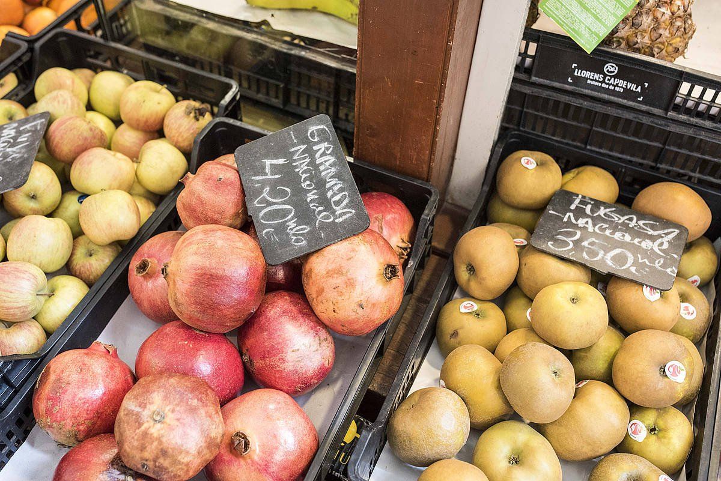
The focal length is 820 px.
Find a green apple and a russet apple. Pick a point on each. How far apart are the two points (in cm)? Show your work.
Green apple: pixel (659, 437), depth ≈ 77.6 cm
Russet apple: pixel (40, 242), depth ≈ 84.6 cm
Gap in the image plane ≈ 64.1 cm
Depth gap = 84.6 − 77.6 = 7.0 cm
Distance = √(gap in the image plane² + depth gap²) = √(64.1² + 7.0²) = 64.5 cm
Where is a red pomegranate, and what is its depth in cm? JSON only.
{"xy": [193, 358], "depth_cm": 72.4}
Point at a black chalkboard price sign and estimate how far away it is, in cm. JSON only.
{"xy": [611, 239], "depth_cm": 87.8}
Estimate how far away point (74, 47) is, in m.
1.094
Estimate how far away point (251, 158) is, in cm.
80.5
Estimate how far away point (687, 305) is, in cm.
85.7
